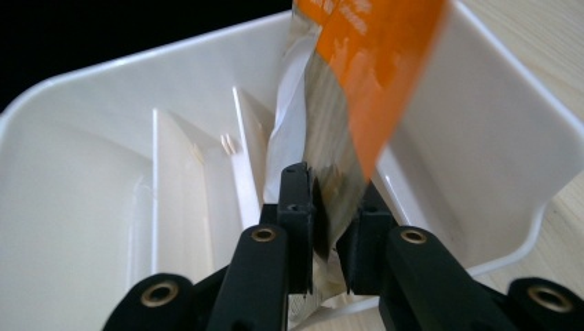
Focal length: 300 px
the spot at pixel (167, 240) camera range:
0.142 meters
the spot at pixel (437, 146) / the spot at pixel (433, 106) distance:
0.026 meters
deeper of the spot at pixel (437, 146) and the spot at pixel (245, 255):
The spot at pixel (437, 146)
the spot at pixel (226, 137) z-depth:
0.220 meters
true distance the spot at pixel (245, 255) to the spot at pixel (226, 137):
0.167 meters
